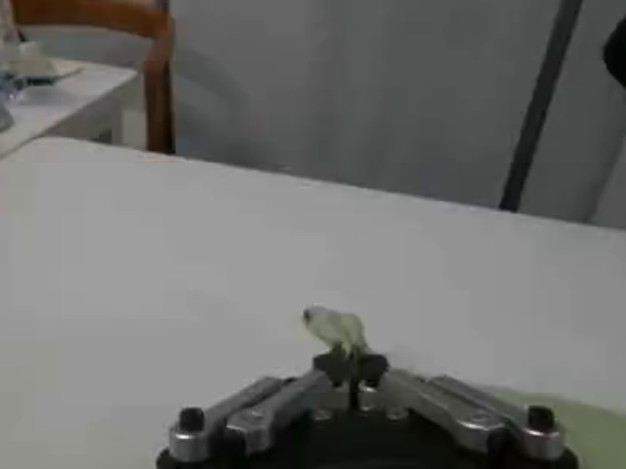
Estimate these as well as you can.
If you stretched a string from the surface at <154, 117> straight to the surface at <243, 182>, how long would it be? Report lengths in centimeters. -> 78 cm
Depth of the surface at <64, 461> from the viewer? Report lengths in centimeters. -> 26 cm
Depth estimate for the surface at <154, 117>, please. Report lengths in centimeters. -> 122 cm
Distance of the surface at <412, 107> from the lens? Report lengths in centimeters. -> 174 cm
Depth reading at the surface at <174, 316>? Report lengths in centimeters. -> 36 cm
